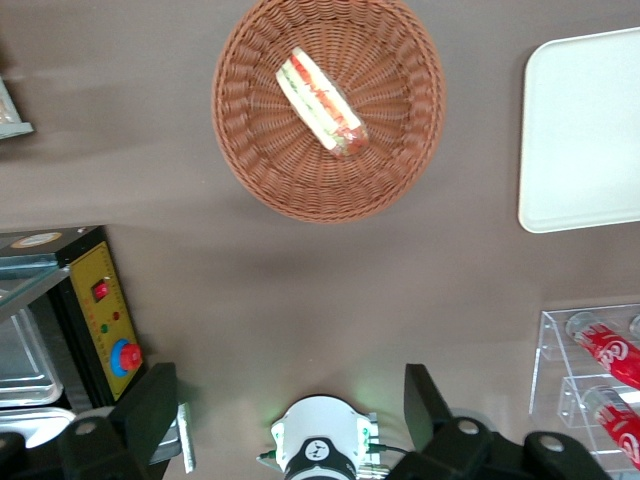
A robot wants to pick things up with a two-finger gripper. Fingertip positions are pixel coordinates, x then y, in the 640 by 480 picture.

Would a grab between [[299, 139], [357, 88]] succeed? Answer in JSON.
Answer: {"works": true}

